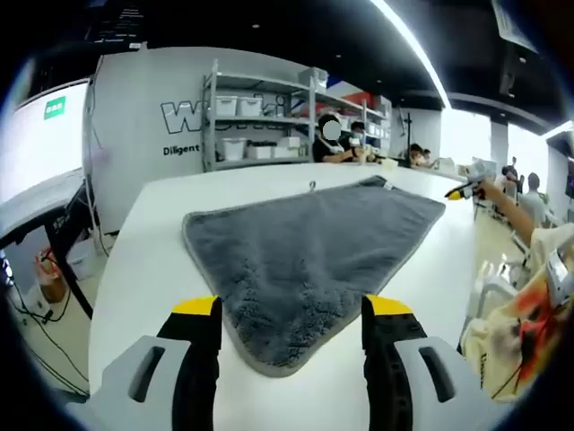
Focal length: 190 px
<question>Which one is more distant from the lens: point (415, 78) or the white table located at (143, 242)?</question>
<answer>point (415, 78)</answer>
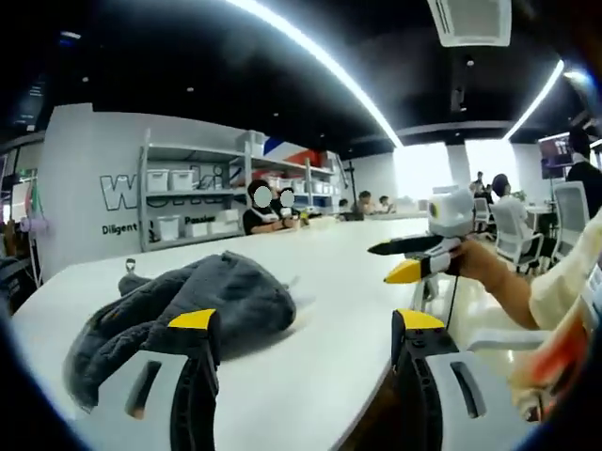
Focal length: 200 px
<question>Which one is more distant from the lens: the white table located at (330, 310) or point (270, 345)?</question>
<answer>the white table located at (330, 310)</answer>
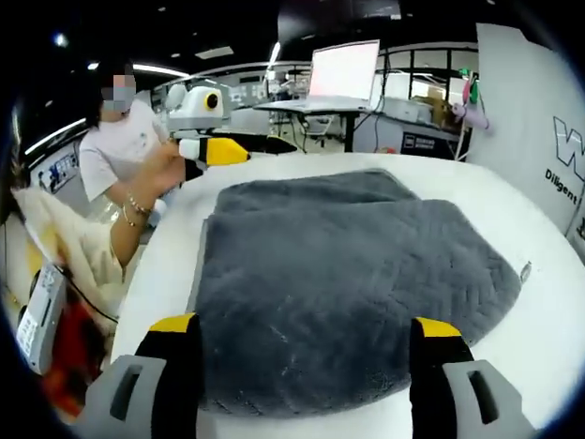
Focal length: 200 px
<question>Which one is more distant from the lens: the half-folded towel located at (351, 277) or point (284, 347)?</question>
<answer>the half-folded towel located at (351, 277)</answer>
